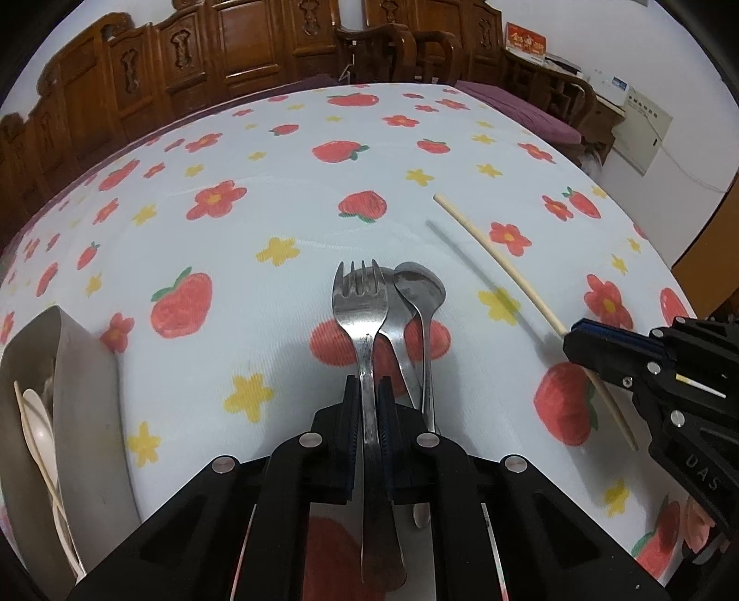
direct distance the fork at <360, 296>–the spot at pixel <420, 213> (mm)	89
the worktop at <277, 194> z-depth (mm)	204
depth to the fork at <360, 296> (mm)	148
distance from camera to the spot at pixel <420, 213> (mm)	194
